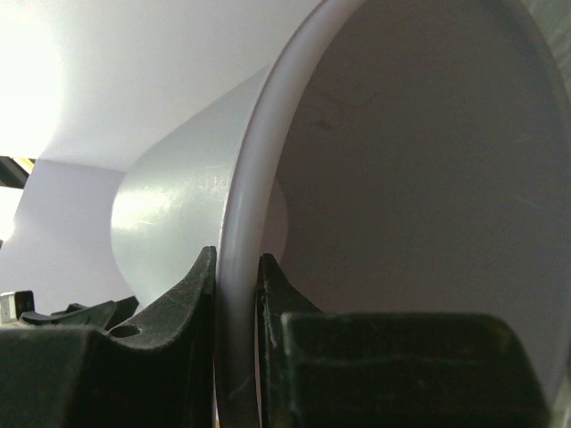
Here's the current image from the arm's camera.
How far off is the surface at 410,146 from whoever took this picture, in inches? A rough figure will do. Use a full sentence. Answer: The distance from the camera to the surface at 410,146 is 8 in.
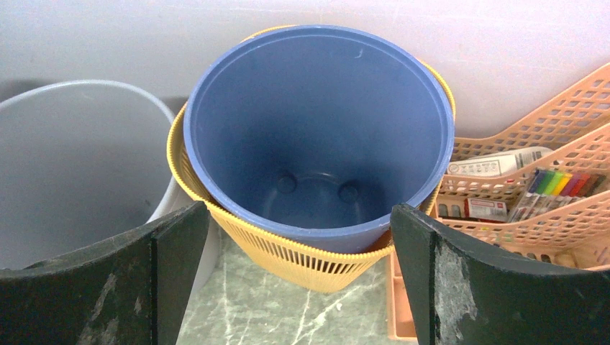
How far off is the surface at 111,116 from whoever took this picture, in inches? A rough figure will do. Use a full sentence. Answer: The distance from the camera to the surface at 111,116 is 15 in.
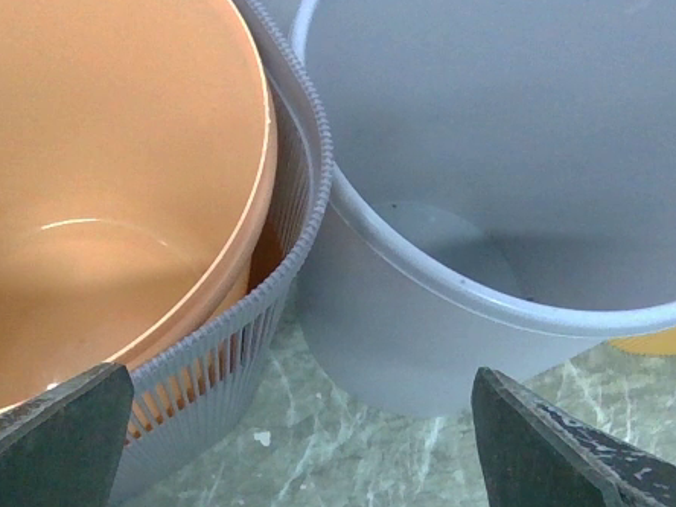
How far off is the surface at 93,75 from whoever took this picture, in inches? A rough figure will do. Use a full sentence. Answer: The distance from the camera to the surface at 93,75 is 14 in.
